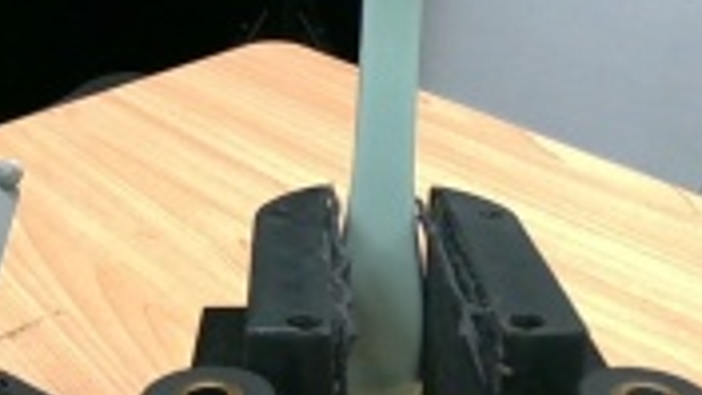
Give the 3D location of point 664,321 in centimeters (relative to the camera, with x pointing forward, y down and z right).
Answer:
(33.1, 4.6, 11.7)

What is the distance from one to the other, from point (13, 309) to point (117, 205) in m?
0.08

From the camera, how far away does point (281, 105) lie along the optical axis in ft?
1.56

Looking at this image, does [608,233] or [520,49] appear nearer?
[608,233]

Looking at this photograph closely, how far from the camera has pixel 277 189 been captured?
39.4cm

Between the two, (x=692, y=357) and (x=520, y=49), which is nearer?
(x=692, y=357)

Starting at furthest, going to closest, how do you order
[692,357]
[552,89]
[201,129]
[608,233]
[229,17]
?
[229,17] → [552,89] → [201,129] → [608,233] → [692,357]

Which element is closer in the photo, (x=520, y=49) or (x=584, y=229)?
(x=584, y=229)

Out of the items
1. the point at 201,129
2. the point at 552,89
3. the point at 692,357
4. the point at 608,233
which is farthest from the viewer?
the point at 552,89

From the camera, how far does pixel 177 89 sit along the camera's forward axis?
0.48 metres

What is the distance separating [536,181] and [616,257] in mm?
66

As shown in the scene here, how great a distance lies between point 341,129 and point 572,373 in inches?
14.98

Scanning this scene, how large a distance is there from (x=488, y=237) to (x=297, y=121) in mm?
367

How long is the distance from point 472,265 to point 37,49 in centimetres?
153.0

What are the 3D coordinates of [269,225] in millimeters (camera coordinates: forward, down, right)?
(98, 3, -9)

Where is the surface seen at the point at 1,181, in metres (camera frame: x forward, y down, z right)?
(0.162, -0.003, -0.067)

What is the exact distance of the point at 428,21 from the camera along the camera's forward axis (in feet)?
5.63

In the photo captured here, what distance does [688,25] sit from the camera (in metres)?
1.42

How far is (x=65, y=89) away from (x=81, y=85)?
0.190ft

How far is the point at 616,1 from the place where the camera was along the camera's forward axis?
1.48 meters

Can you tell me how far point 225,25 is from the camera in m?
1.80

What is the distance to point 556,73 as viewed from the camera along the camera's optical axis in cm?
159.1

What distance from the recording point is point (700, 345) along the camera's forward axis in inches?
12.59
